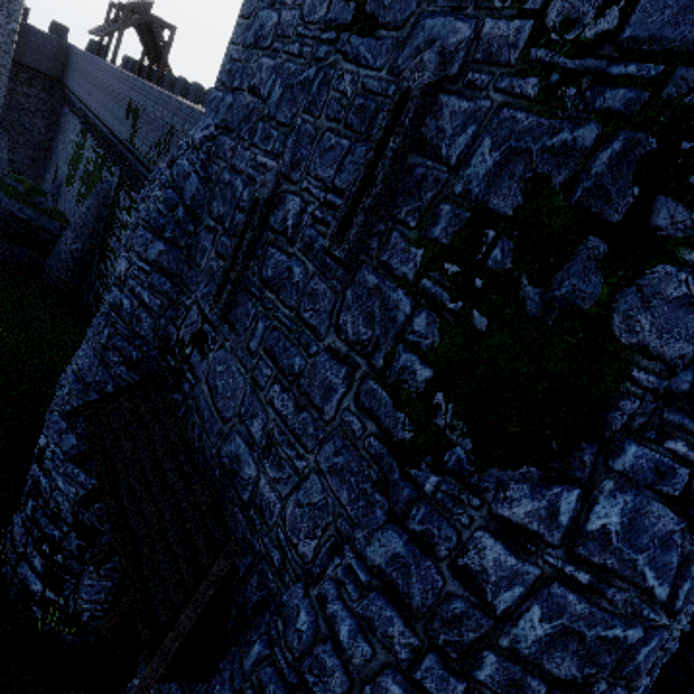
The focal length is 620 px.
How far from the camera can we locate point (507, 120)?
5.55m

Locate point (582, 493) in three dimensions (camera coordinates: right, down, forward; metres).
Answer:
(1.59, 1.04, 4.41)

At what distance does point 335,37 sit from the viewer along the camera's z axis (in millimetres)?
8256

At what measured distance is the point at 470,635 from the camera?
14.4 feet

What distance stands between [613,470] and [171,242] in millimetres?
8582

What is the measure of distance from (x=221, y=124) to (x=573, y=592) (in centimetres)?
920

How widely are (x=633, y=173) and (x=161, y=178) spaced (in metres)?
8.72

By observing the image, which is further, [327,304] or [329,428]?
[327,304]

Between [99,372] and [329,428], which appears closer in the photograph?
[329,428]

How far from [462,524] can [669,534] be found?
1317 millimetres

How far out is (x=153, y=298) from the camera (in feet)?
35.7

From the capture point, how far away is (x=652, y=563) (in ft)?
13.8

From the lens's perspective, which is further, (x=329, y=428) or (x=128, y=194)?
(x=128, y=194)

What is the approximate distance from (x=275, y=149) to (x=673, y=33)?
532cm

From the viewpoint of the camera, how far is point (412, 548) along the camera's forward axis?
4947 mm

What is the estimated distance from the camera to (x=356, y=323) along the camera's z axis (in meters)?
6.46

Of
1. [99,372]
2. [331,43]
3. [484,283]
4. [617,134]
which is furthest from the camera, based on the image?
[99,372]

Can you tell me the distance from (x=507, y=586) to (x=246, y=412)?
4.34 meters

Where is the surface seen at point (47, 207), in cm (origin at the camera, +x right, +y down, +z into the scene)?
(-1599, -731, 3238)

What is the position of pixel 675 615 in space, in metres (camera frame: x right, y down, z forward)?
(2.21, 1.85, 4.33)

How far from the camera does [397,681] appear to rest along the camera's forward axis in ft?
15.1

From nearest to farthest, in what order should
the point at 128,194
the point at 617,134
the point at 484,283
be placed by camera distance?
the point at 617,134 → the point at 484,283 → the point at 128,194

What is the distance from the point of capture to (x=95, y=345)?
11.6 metres
